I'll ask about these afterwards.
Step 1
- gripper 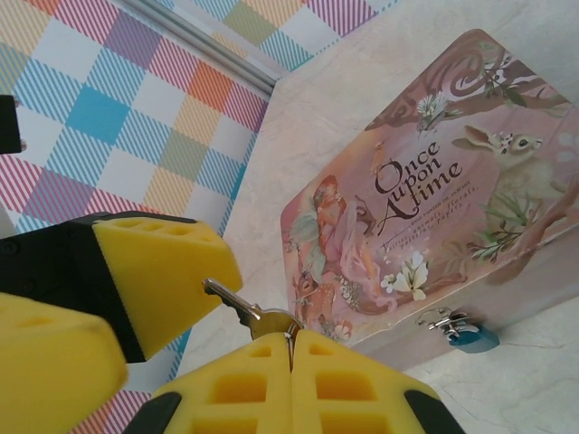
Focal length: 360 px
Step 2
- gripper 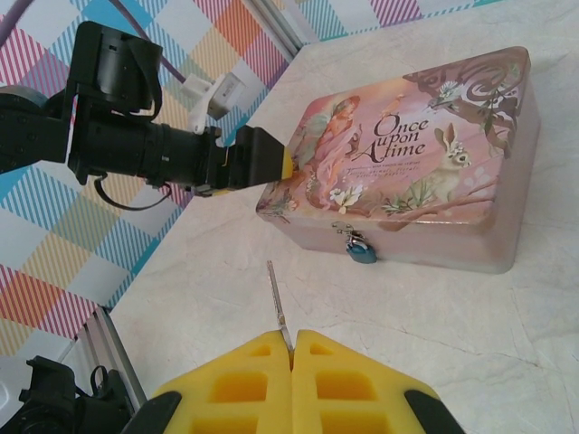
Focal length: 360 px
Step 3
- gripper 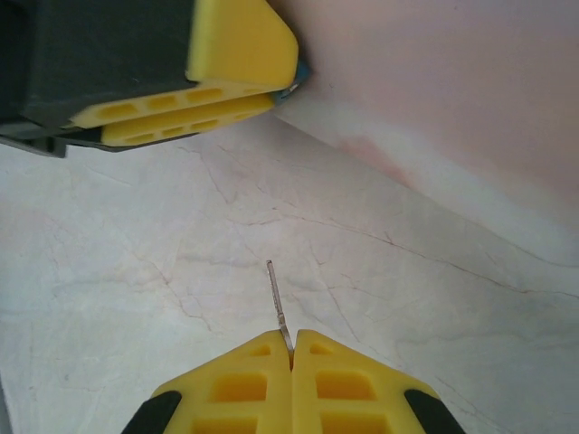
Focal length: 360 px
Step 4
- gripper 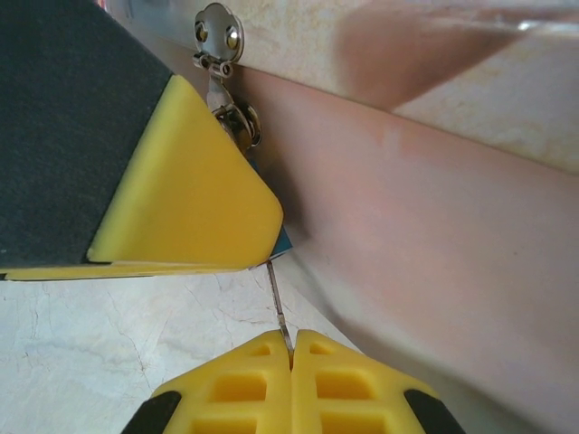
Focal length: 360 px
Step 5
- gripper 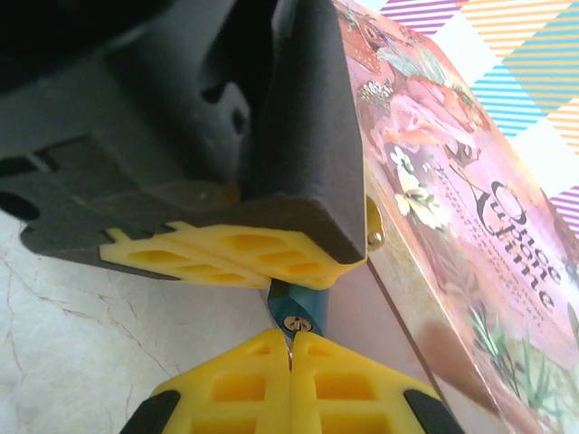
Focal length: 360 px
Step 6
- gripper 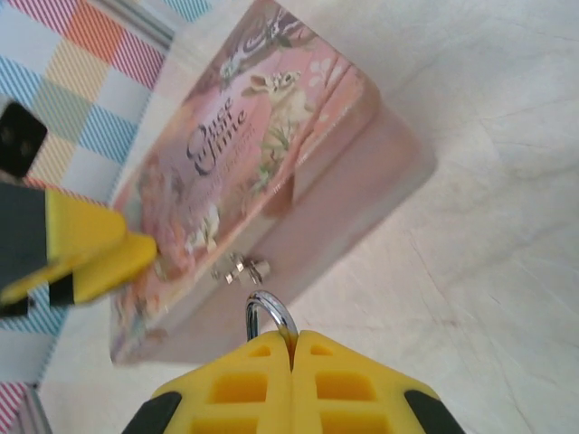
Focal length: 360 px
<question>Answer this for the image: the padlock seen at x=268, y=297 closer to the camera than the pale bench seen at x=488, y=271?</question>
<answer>yes</answer>
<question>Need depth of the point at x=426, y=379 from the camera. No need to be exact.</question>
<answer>0.18 metres</answer>
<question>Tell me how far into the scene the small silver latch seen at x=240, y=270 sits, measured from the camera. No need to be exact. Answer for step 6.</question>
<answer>0.21 metres</answer>
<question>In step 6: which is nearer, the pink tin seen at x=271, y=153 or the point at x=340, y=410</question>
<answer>the point at x=340, y=410</answer>
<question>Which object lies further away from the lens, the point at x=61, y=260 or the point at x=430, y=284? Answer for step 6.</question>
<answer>the point at x=430, y=284</answer>
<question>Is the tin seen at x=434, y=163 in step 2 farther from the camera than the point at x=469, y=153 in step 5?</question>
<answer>yes</answer>
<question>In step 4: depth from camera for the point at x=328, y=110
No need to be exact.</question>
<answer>0.07 metres</answer>
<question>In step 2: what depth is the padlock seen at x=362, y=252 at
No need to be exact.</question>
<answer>0.35 metres</answer>
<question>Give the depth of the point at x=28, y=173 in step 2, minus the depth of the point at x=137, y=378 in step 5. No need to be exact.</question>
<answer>0.48 metres</answer>
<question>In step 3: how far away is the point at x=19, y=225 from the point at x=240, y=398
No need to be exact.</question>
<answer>0.39 metres</answer>
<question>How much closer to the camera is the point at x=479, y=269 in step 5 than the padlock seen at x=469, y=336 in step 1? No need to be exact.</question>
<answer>0.10 metres</answer>
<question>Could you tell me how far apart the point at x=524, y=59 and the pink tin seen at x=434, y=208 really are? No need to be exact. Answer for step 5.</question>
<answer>0.41 metres</answer>
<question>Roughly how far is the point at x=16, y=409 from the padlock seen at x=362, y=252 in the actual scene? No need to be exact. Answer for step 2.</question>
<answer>0.40 metres</answer>
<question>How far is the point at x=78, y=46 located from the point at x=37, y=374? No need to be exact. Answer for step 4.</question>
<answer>0.28 metres</answer>
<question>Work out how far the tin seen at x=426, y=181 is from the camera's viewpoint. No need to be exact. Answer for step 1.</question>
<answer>0.25 metres</answer>
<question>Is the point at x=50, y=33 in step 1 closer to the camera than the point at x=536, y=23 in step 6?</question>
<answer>no</answer>
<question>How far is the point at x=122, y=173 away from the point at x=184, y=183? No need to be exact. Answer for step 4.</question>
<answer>0.01 metres</answer>
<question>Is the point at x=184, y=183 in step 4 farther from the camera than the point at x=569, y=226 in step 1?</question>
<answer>no</answer>
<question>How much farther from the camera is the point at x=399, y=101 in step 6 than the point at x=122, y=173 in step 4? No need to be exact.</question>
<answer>0.20 metres</answer>
